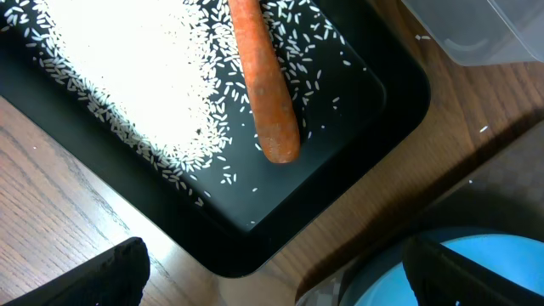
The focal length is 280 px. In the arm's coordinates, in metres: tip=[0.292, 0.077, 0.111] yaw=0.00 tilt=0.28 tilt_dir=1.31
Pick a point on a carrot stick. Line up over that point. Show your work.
Carrot stick: at (276, 127)
Going straight down, the gripper lands at: (261, 168)
Offset right in the picture ≈ 0.009 m
Offset up in the picture ≈ 0.034 m
Picture right, in the arm's axes = (cos(yaw), sin(yaw)) = (cos(0.00), sin(0.00)) = (1.000, 0.000)
Picture up, in the arm's axes = (-sin(yaw), cos(yaw)) = (0.000, 1.000)
Move = offset right × picture right + offset up × picture up = 0.009 × (1.000, 0.000) + 0.034 × (0.000, 1.000) = (0.009, 0.034) m
New position = tip + move = (0.292, 0.077) + (0.009, 0.034) = (0.301, 0.111) m
Distance to move = √(0.009² + 0.034²) = 0.035 m
Lined up already (within 0.02 m)? 0.035 ≥ 0.02, so no
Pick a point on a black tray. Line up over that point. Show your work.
Black tray: at (233, 243)
Going straight down, the gripper lands at: (261, 168)
Offset right in the picture ≈ -0.022 m
Offset up in the picture ≈ -0.061 m
Picture right, in the arm's axes = (cos(yaw), sin(yaw)) = (cos(0.00), sin(0.00)) = (1.000, 0.000)
Picture up, in the arm's axes = (-sin(yaw), cos(yaw)) = (0.000, 1.000)
Move = offset right × picture right + offset up × picture up = -0.022 × (1.000, 0.000) + (-0.061) × (0.000, 1.000) = (-0.022, -0.061) m
New position = tip + move = (0.292, 0.077) + (-0.022, -0.061) = (0.270, 0.016) m
Distance to move = √((-0.022)² + (-0.061)²) = 0.065 m
Lined up already (within 0.02 m)? 0.065 ≥ 0.02, so no
